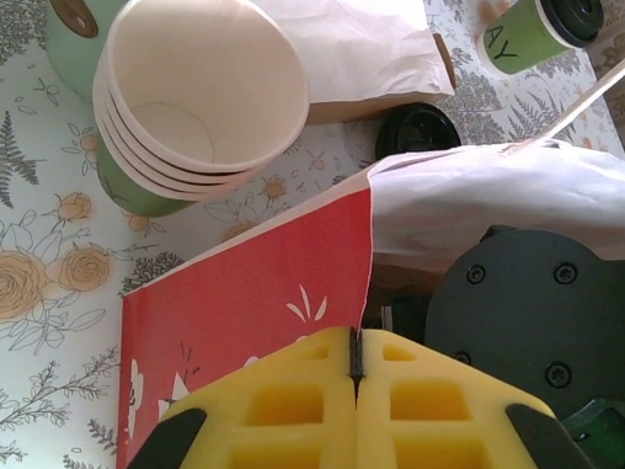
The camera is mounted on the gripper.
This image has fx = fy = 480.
> Suppose the black lid moved straight down the image without any sideways drift. Would it end up in the left half of the frame?
No.
> On which side should I place a label so it stays clear of the black lid, left or right?
Left.
